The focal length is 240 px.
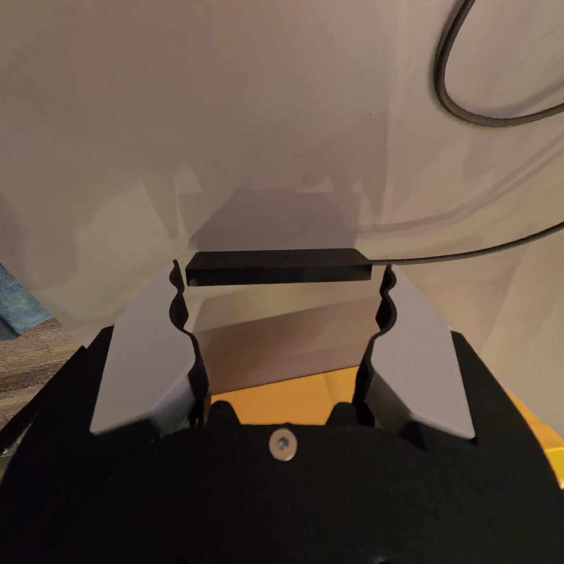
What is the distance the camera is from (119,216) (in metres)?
0.139

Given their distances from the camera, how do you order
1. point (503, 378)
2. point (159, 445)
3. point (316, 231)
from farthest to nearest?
point (503, 378) → point (316, 231) → point (159, 445)

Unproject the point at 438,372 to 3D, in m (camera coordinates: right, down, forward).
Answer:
(0.046, 0.026, 0.069)

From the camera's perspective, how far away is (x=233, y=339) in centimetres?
20.3

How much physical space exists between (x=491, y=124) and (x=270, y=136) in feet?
0.390

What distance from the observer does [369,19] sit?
103mm

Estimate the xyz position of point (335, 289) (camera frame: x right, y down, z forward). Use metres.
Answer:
(0.042, 0.006, 0.183)

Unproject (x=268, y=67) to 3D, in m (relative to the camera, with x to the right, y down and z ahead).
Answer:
(-0.006, -0.098, 0.108)

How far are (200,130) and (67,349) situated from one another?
1.469 m

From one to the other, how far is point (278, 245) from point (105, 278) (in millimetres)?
120

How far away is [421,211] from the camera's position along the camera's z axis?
154 millimetres

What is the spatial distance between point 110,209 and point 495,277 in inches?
10.92

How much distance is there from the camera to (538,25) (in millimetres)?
108

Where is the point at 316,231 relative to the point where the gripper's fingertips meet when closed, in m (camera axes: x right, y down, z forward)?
(0.022, -0.019, 0.002)

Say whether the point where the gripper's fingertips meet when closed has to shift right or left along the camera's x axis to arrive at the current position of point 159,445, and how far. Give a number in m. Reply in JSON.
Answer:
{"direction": "left", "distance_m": 0.026}

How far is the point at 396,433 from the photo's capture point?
2.52 inches

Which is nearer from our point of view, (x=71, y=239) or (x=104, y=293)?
(x=71, y=239)

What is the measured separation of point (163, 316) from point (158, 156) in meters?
0.089

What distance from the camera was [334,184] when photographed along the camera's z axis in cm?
14.0

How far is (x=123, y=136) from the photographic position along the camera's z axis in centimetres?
11.8

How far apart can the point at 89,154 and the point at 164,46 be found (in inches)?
2.48

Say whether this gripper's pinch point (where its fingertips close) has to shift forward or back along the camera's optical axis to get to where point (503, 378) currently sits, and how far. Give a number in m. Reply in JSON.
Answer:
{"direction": "forward", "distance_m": 0.122}

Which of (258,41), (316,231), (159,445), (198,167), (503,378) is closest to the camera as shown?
(159,445)

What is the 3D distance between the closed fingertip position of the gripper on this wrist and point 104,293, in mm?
128

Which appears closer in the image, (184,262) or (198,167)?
(198,167)

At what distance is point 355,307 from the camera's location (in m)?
0.195

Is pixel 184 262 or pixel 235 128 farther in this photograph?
pixel 184 262
